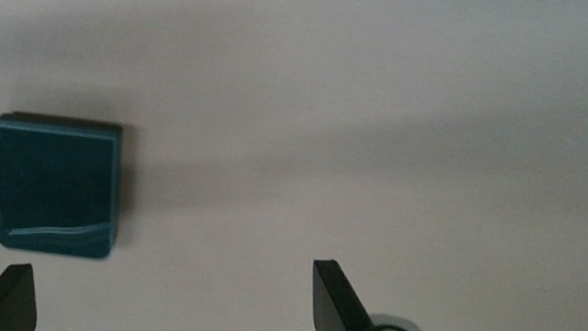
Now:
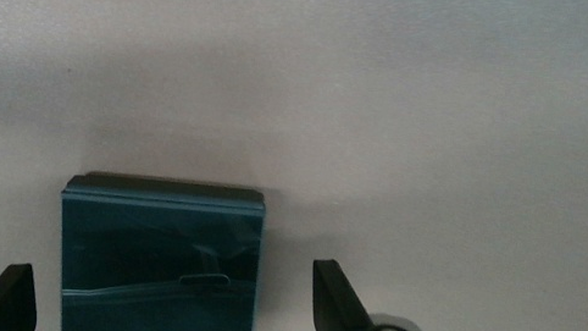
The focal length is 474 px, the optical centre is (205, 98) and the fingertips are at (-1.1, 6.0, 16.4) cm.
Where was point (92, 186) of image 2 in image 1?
[17, 121]
